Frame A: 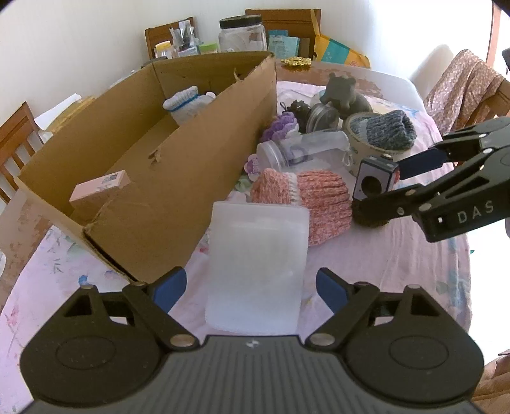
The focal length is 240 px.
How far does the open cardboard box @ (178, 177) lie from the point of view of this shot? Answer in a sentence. The range from the camera to the open cardboard box @ (178, 177) is 6 inches.
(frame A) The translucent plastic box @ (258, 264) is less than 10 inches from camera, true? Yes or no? Yes
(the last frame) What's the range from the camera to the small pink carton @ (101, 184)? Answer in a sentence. The small pink carton @ (101, 184) appears at a camera distance of 9 inches.
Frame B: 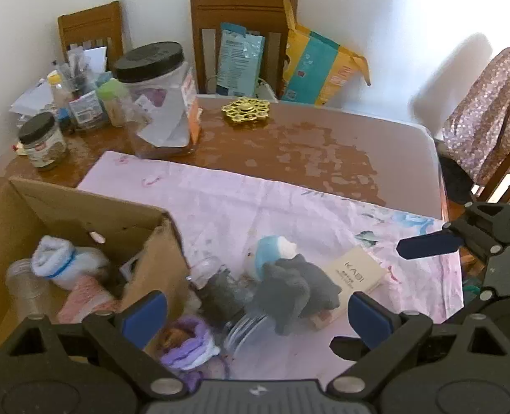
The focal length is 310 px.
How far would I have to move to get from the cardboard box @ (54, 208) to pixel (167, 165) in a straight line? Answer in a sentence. The distance from the cardboard box @ (54, 208) to pixel (167, 165) is 7 inches.
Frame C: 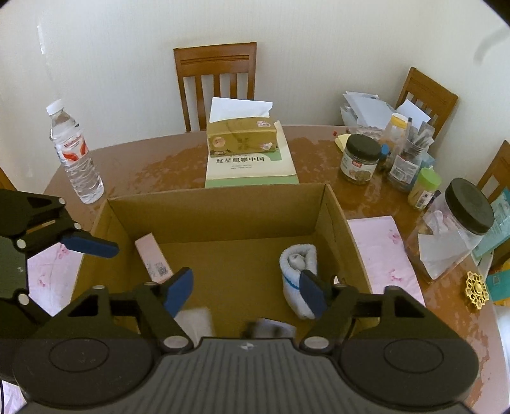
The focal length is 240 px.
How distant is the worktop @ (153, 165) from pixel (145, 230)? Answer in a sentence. Going straight from pixel (145, 230) to the worktop @ (153, 165) covers 9 inches.
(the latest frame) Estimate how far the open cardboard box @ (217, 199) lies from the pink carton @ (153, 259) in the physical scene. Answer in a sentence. Going straight from the pink carton @ (153, 259) to the open cardboard box @ (217, 199) covers 5 inches.
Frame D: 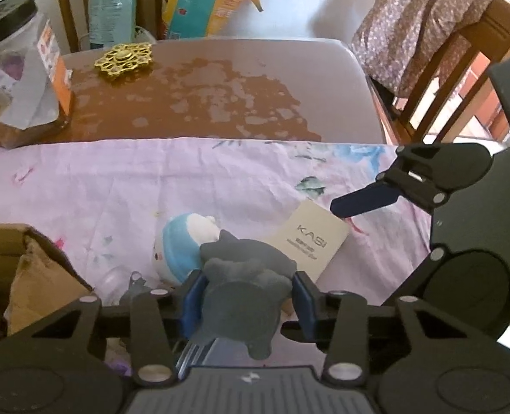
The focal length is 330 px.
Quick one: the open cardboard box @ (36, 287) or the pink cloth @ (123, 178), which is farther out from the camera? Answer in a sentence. For the pink cloth @ (123, 178) versus the open cardboard box @ (36, 287), the deeper object is the pink cloth.
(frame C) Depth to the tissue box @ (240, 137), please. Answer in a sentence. The distance from the camera to the tissue box @ (240, 137) is 17 inches.
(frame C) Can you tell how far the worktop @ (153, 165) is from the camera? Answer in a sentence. The camera is separated from the worktop @ (153, 165) by 19 inches.
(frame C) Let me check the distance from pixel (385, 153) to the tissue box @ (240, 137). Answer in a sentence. Pixel (385, 153) and the tissue box @ (240, 137) sit about 13 inches from each other.
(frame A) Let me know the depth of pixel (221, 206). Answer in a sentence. Judging by eye, pixel (221, 206) is 6 inches from the camera.
